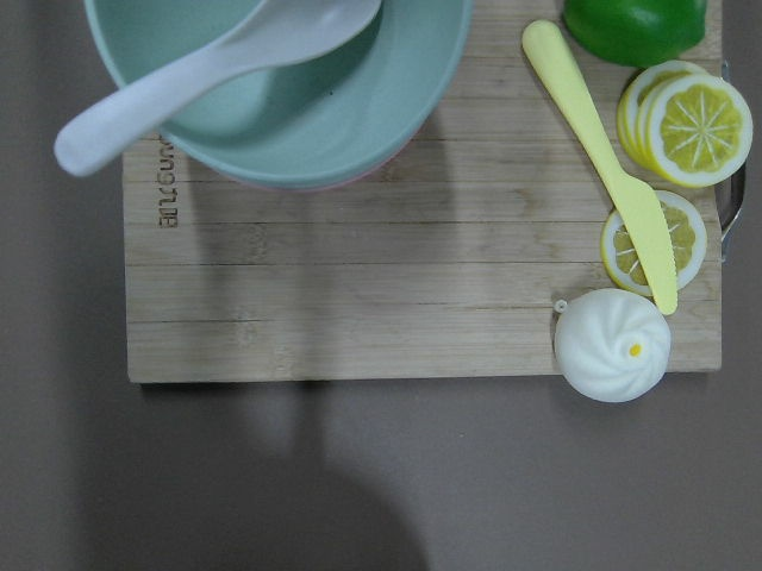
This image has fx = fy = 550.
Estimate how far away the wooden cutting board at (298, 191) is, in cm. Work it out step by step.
Physical size: about 26.1 cm
Edges: (123, 196), (601, 185)
Apparent size = sqrt((601 - 123)^2 + (196 - 185)^2) = 478 px
Distance from the camera = focal length * physical size / apparent size = 550 * 26.1 / 478 = 30.0 cm
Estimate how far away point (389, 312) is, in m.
0.30
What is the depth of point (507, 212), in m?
0.30
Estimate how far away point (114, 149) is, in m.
0.19
